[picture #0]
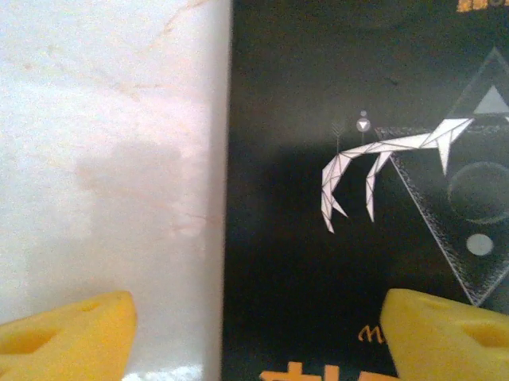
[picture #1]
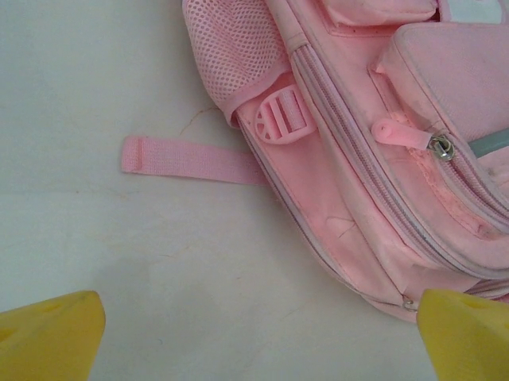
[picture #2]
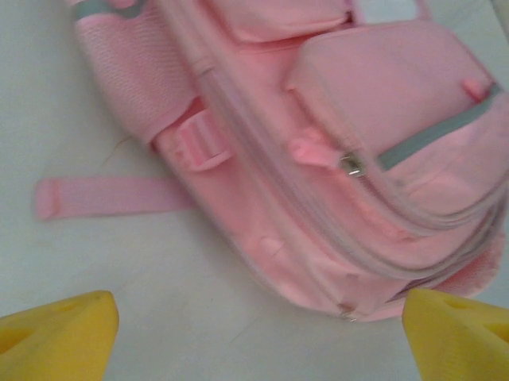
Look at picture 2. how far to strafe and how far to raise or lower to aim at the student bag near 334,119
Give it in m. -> For a straight-on approach to the student bag near 334,119, shift the end effector 0.044 m to the right and 0.030 m up.
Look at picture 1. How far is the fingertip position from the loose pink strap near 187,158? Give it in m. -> The separation between the fingertips and the loose pink strap near 187,158 measures 0.151 m.
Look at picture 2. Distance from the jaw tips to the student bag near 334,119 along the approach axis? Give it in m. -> The approach-axis offset between the TCP and the student bag near 334,119 is 0.113 m.
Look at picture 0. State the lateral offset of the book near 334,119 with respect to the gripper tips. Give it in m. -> Compared with the fingertips, the book near 334,119 sits off to the side by 0.021 m to the right.
